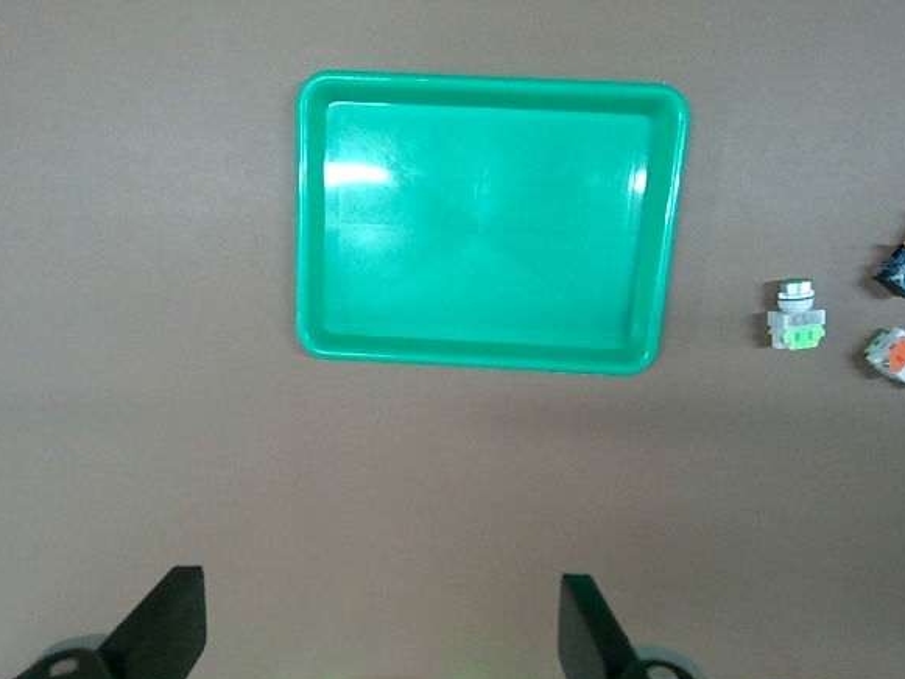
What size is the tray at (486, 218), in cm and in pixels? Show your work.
Real size: about 33.4 cm
Edges: (298, 215), (671, 230)
Size in the image = sqrt((671 - 298)^2 + (230 - 215)^2) = 373 px
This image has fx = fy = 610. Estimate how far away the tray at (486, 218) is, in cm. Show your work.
Depth = focal length * real size / size in the image = 610 * 33.4 / 373 = 54.6 cm
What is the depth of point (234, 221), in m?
0.571
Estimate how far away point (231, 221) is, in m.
0.571
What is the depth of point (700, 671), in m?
0.668
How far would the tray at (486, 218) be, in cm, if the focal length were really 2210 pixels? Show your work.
Depth = focal length * real size / size in the image = 2210 * 33.4 / 373 = 197.9 cm
